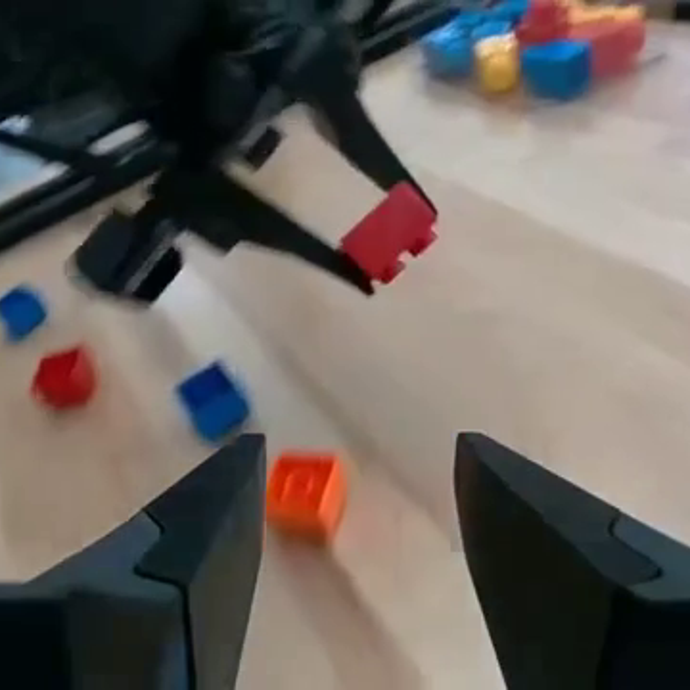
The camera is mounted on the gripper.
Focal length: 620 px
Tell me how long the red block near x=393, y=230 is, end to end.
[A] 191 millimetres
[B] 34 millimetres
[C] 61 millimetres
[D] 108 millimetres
B
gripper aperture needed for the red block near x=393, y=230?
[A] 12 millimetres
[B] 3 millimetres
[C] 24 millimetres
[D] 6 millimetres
C
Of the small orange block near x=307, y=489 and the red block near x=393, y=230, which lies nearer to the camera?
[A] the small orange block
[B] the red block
B
